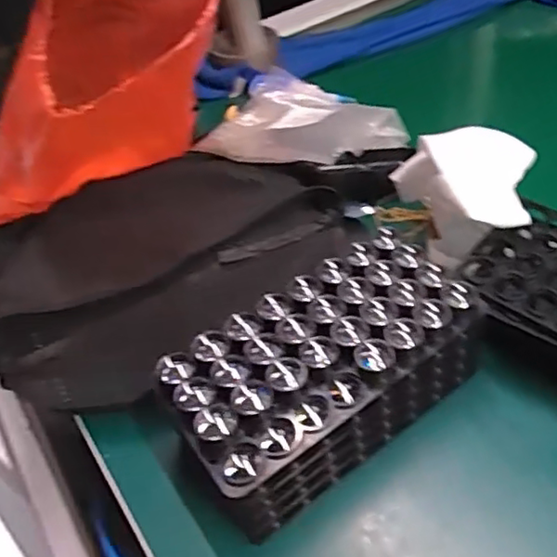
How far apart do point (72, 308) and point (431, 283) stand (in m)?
0.281

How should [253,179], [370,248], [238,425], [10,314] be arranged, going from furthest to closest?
[253,179]
[10,314]
[370,248]
[238,425]

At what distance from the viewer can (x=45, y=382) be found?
0.502 m

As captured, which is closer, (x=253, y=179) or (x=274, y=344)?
(x=274, y=344)

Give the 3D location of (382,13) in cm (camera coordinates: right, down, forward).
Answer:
(14.9, -37.6, 85.2)

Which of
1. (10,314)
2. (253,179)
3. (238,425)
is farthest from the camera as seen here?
(253,179)

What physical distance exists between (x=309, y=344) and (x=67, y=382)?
22.8 centimetres

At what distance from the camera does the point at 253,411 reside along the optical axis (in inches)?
13.74

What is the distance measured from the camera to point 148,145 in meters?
0.658

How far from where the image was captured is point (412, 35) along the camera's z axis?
777 mm

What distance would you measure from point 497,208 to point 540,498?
196mm

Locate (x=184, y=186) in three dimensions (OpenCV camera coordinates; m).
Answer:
(-0.081, -0.082, 0.558)

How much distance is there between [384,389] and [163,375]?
5.10 inches

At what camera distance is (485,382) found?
1.394 feet

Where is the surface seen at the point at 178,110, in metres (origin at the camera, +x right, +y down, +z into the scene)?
(-0.101, -0.176, 0.657)

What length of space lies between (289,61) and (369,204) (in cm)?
23.9

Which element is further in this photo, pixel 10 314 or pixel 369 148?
pixel 369 148

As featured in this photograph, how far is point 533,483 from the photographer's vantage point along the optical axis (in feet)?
1.304

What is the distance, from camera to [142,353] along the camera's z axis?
1.660 ft

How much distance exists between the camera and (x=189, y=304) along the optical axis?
0.505 m

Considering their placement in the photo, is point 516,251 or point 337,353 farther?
point 516,251

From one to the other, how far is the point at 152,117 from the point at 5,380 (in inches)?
11.17

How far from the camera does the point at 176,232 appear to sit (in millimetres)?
541
